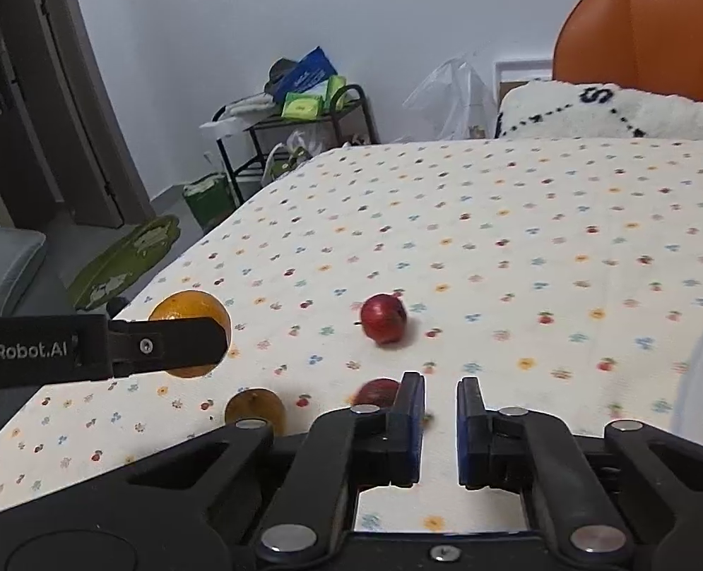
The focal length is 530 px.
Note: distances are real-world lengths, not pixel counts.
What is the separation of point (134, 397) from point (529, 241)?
255 mm

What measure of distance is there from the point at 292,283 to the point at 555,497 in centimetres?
28.7

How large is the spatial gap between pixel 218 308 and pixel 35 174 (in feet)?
12.556

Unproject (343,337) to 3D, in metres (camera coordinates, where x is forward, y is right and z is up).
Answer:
(0.283, -0.005, -0.027)

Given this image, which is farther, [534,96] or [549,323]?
[534,96]

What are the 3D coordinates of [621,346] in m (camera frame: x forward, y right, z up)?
(0.214, 0.120, -0.029)

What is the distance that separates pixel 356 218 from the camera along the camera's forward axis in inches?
15.51

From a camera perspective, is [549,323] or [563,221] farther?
[563,221]

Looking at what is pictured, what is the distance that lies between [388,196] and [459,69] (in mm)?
1198

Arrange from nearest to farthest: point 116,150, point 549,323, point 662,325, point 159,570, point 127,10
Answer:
point 159,570 → point 662,325 → point 549,323 → point 127,10 → point 116,150

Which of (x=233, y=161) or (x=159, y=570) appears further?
(x=233, y=161)

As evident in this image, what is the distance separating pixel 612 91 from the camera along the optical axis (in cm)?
60.1

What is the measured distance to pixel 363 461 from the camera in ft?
0.308

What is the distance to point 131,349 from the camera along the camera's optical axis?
0.155 metres

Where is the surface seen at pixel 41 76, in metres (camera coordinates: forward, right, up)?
(2.380, -1.766, 1.092)

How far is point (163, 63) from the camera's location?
7.471 feet

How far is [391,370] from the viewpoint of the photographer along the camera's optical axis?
9.87 inches

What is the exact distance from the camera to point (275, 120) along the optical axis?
6.296ft

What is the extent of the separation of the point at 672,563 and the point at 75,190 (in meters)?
3.333

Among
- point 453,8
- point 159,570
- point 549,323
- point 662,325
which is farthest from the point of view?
point 453,8

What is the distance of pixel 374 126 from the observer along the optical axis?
1.926 metres

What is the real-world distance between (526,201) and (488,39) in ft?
4.628

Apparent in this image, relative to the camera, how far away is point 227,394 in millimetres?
269
